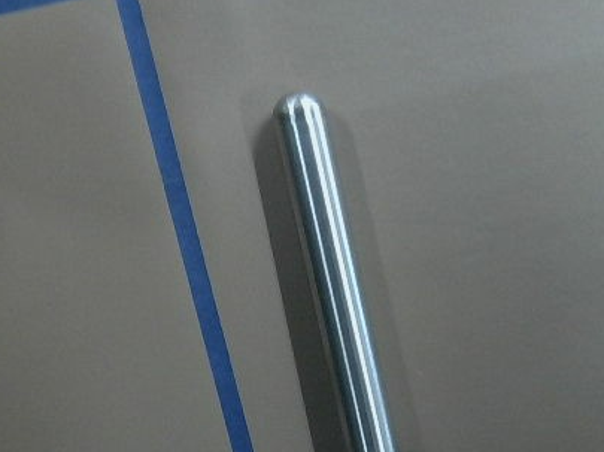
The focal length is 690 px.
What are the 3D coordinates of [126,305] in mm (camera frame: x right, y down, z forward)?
(-82, 37, 324)

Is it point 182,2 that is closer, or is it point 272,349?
point 182,2

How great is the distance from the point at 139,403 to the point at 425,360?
13.9 cm

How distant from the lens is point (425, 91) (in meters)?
0.32

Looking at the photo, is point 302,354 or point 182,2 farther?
point 302,354

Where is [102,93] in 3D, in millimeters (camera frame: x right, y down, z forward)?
(-90, -60, 311)

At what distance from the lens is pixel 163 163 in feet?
1.04

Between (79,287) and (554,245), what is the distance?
0.23 m

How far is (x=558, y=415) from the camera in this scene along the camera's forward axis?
351 mm

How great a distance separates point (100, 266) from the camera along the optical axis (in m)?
0.32

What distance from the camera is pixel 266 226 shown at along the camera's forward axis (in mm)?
325

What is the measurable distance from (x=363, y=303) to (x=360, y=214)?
0.04 meters

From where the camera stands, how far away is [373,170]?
0.33 meters

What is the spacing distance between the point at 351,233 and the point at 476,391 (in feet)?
0.34

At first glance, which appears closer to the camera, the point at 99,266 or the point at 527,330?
the point at 99,266

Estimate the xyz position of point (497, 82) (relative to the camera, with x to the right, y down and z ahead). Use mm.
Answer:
(92, -68, 326)

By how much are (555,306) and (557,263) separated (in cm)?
2.2

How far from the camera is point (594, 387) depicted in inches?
13.81

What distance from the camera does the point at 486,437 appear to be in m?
0.35

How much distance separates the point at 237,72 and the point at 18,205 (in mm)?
117

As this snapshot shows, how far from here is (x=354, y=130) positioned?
32.3 centimetres
